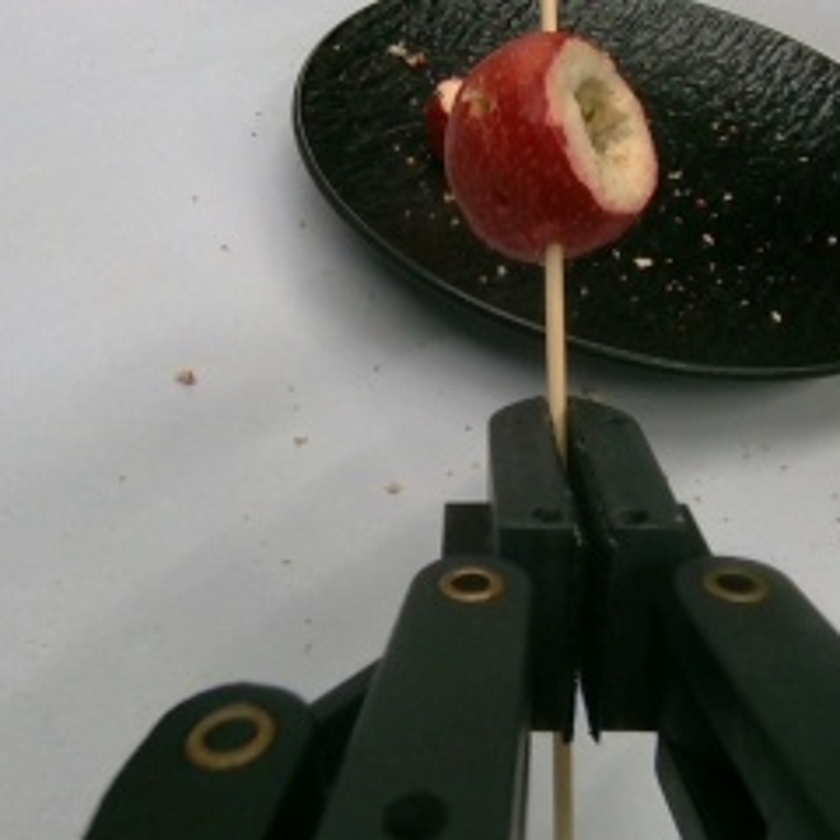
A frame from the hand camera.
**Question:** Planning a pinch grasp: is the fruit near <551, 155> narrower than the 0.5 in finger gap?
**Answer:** no

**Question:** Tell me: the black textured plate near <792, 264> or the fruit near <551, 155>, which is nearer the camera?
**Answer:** the fruit

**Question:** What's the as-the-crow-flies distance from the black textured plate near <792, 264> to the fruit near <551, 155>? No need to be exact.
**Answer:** 16 cm

